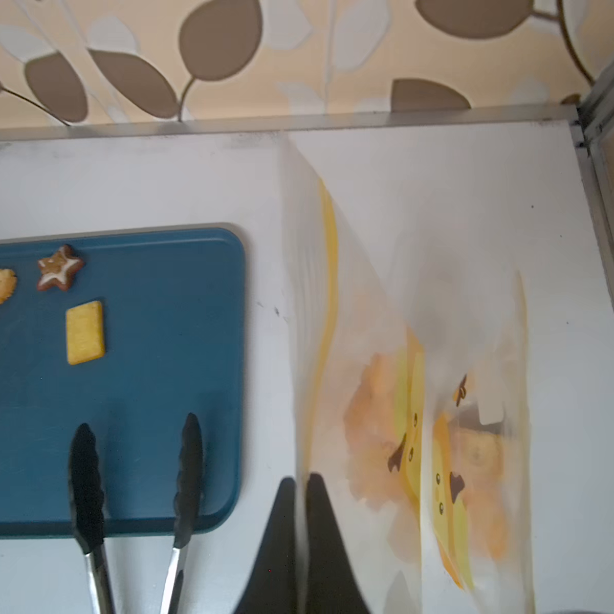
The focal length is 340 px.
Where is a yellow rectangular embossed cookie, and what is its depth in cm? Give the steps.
Position in the image: (85, 316)
Endpoints: (83, 303), (86, 361)
Size in pixels = sqrt((86 - 83)^2 + (361 - 303)^2) = 58 px
Real size ≈ 5.7 cm
Distance from the camera = focal length * real size / size in pixels = 340 * 5.7 / 58 = 33.4 cm
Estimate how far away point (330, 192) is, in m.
0.393
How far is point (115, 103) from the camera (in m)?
0.425
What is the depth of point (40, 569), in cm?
30.2
